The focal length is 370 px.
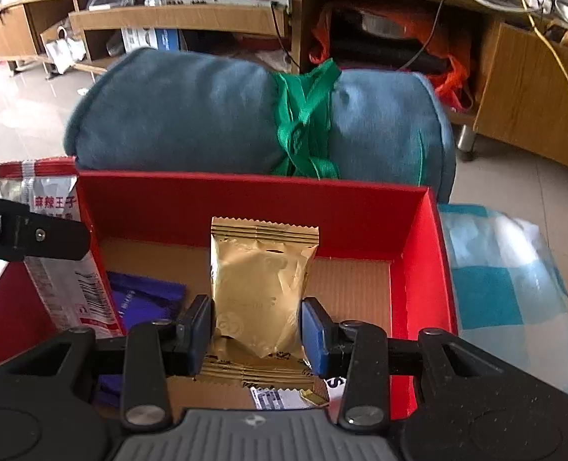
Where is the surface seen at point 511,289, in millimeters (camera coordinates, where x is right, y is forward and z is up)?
(183, 257, -48)

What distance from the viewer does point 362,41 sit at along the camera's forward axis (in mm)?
721

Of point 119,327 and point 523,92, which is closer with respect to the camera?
point 119,327

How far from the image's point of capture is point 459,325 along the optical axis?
0.793ft

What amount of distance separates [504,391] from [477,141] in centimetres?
95.9

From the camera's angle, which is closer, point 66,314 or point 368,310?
point 66,314

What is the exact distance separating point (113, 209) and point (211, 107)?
0.122m

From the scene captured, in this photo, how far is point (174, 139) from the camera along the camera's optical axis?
0.289 m

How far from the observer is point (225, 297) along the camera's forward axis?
0.470 feet

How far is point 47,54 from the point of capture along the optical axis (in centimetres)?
110.8

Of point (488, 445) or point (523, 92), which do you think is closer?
point (488, 445)

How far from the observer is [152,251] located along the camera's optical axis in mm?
295

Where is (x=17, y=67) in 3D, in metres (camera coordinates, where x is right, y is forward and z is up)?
(-1.273, 1.330, 0.786)

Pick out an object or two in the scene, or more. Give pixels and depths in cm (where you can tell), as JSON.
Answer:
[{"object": "white packet", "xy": [282, 395]}, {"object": "purple packet", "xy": [146, 296], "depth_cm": 25.6}, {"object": "gold snack packet", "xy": [259, 286], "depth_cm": 14.5}, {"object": "blue-checked cloth", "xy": [501, 271], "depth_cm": 26.8}, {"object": "box", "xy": [251, 192], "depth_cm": 25.5}]

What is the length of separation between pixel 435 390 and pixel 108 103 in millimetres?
321

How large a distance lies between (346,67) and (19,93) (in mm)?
1342

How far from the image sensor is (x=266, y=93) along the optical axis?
34.1 centimetres

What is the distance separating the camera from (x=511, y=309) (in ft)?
0.804
